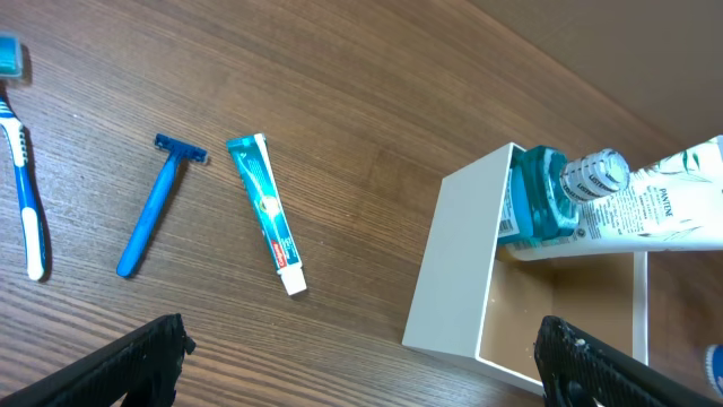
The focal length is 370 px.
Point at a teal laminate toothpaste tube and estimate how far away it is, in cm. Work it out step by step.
Pixel: (246, 147)
Endpoints: (244, 137), (290, 294)
Size in pixels = √((290 − 244)² + (294 − 137)²) = 164 px
Actual size ≈ 14.1 cm
Depth = focal length × actual size / size in pixels = 370 × 14.1 / 164 = 31.8 cm
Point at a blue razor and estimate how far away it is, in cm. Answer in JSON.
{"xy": [184, 152], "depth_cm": 29.6}
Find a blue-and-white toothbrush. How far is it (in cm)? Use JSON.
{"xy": [38, 265], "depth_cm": 24.3}
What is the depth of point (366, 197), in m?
0.37
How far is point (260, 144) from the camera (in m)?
0.32
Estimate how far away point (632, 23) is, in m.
0.48
